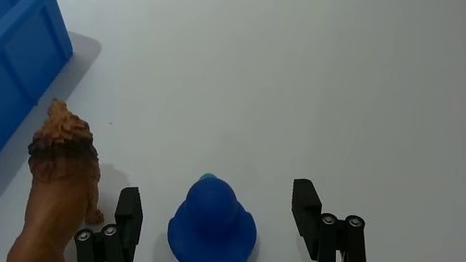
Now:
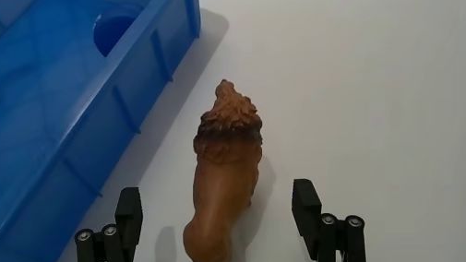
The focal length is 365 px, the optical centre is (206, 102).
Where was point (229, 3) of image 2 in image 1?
[104, 27]
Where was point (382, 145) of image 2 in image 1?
[234, 154]
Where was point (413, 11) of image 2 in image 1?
[273, 30]
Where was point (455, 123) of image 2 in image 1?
[299, 129]
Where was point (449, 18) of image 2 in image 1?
[303, 36]
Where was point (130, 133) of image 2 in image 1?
out of view
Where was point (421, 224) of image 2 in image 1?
[262, 224]
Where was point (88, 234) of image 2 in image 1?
on the gripper
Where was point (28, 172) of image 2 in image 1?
out of view
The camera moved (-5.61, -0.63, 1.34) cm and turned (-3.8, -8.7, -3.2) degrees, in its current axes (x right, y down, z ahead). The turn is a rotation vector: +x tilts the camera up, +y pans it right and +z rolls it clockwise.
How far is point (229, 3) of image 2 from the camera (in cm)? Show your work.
Same point in image 1: (104, 27)
Lens distortion: small
With the camera's turn undone = (104, 27) rotated by (3.8, 8.7, 3.2) degrees = (165, 0)
Disparity in x = 165 - 229 = -64 px
Pixels from centre = 165 - 206 = -41 px
Depth = (focal length × move right - pixels from centre × move ahead) / disparity = (365 × (-5.61) - (-41) × 1.34) / (-64) = (-2047.65 - (-54.94)) / (-64) = -1992.71 / (-64) = 31.1 cm
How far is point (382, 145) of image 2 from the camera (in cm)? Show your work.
Same point in image 1: (234, 154)
Lens distortion: small
With the camera's turn undone = (234, 154) rotated by (3.8, 8.7, 3.2) degrees = (288, 133)
Disparity in x = 288 - 382 = -94 px
Pixels from centre = 288 - 206 = 82 px
Depth = (focal length × move right - pixels from centre × move ahead) / disparity = (365 × (-5.61) - 82 × 1.34) / (-94) = (-2047.65 - 109.88) / (-94) = -2157.53 / (-94) = 23.0 cm
